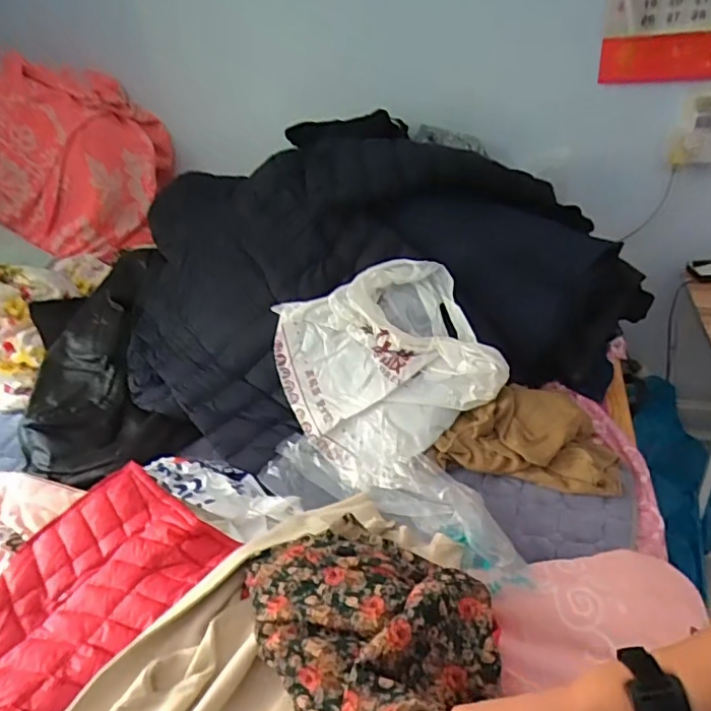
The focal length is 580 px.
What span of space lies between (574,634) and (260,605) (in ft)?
1.191

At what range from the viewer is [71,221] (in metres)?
1.372

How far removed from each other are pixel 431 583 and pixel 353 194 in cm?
79.3

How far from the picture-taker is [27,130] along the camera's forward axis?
1.289 metres

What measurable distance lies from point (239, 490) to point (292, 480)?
0.287 ft

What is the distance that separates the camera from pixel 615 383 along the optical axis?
1.149 meters

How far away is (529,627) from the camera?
2.210 ft

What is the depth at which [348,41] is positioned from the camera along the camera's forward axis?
3.109 feet

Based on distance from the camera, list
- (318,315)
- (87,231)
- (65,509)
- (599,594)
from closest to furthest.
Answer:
(599,594)
(65,509)
(318,315)
(87,231)

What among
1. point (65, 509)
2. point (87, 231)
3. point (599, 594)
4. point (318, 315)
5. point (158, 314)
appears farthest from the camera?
point (87, 231)

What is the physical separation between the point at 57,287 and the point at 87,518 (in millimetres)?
610

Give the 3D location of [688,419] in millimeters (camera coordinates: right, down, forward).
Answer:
(987, 191, 1712)

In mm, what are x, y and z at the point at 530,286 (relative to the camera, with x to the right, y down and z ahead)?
(326, -127, 1072)

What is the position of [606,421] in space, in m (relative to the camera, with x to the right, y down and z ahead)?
(0.451, 0.118, 1.035)

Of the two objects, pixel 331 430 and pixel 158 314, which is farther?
pixel 158 314

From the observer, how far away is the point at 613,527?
0.851 meters

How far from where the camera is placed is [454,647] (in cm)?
57.1

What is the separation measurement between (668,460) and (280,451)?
0.930 meters

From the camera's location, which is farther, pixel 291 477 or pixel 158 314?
pixel 158 314

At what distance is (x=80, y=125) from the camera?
1.341 meters

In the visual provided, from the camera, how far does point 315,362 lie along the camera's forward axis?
3.386 ft

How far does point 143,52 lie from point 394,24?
0.745m
